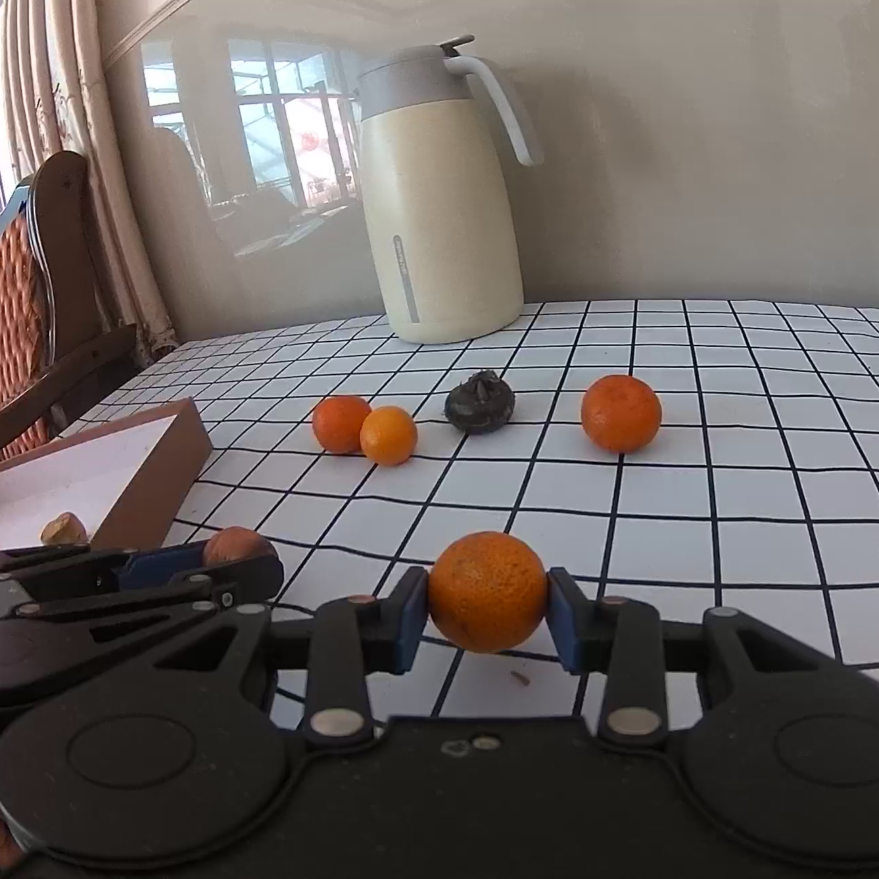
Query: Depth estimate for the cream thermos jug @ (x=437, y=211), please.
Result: Approx. 15.1 inches.
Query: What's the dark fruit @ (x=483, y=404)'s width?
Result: Approx. 1.6 inches.
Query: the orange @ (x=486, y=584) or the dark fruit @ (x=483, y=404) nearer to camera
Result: The orange.
